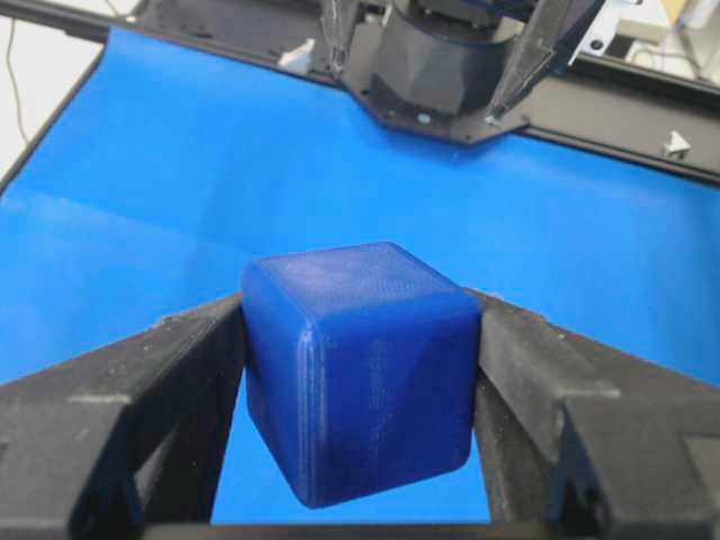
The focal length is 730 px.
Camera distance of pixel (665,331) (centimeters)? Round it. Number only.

59

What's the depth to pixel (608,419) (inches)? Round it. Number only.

3

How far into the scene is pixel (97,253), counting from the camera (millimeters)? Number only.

527

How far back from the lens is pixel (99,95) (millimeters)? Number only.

635

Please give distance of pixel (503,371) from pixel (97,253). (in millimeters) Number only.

462

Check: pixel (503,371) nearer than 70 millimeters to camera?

No

